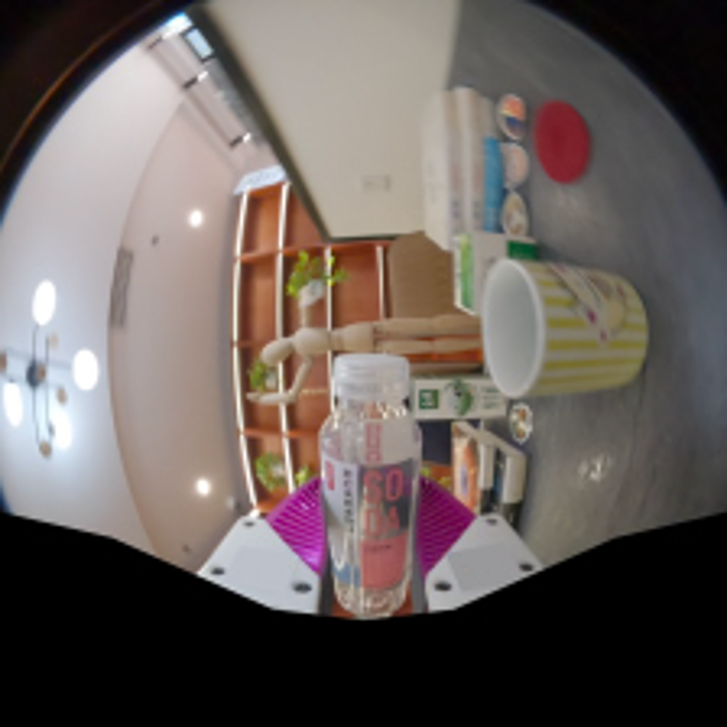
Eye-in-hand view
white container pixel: (475,170)
